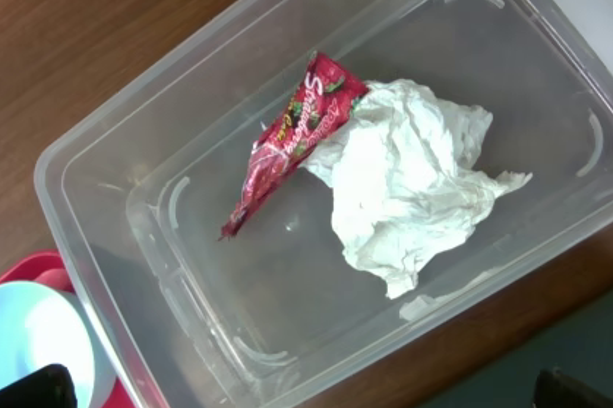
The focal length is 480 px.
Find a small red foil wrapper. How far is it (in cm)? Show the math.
Position in the image: (316, 113)
Endpoints: (229, 236), (344, 68)
Apparent size = √((344 − 229)² + (236 − 68)²) = 204 px
Physical size ≈ 13.3 cm
Distance from the camera = focal length × physical size ÷ apparent size = 480 × 13.3 ÷ 204 = 31.3 cm
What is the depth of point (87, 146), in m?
0.267
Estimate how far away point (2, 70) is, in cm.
40.6
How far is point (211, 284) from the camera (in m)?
0.338
